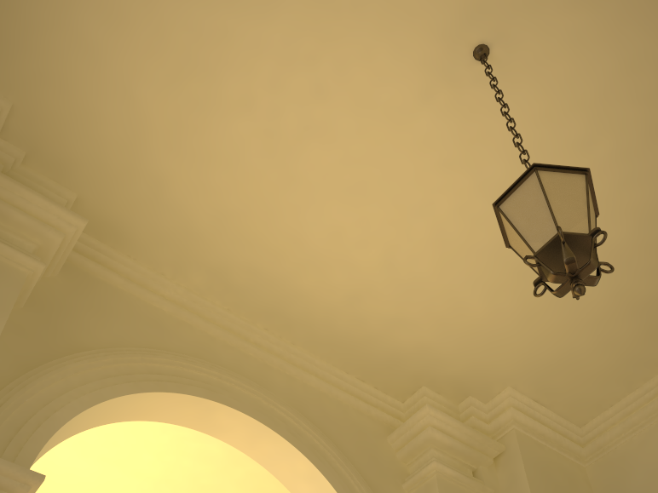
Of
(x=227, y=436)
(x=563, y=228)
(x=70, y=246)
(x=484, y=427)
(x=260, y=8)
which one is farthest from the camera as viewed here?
(x=484, y=427)

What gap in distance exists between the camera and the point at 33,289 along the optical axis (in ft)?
17.4

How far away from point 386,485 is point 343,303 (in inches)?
63.0

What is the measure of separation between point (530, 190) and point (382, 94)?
6.85 feet

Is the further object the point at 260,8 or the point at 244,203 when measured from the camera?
the point at 244,203

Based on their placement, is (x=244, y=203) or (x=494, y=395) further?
(x=494, y=395)

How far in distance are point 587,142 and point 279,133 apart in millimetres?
2167

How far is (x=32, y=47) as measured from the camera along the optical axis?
16.7 feet

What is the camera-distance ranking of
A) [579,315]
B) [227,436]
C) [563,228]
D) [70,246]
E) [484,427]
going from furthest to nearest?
[484,427], [579,315], [227,436], [70,246], [563,228]

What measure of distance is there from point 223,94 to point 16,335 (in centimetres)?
213

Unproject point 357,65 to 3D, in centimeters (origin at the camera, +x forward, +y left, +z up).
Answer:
(520, -18, 116)

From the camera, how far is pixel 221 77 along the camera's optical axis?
522cm

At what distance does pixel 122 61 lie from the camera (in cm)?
515

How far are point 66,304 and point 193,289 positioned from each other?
1.12 m

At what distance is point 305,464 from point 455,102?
286cm

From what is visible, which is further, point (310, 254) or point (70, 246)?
point (310, 254)

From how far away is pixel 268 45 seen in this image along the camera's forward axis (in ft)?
16.8

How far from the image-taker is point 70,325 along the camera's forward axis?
525cm

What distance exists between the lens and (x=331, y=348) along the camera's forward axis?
21.5 feet

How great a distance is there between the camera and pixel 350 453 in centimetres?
617

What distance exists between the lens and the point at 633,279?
244 inches

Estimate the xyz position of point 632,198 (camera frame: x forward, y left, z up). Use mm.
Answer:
(5785, -2258, 337)

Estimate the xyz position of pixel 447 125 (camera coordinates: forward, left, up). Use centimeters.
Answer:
(544, -81, 81)
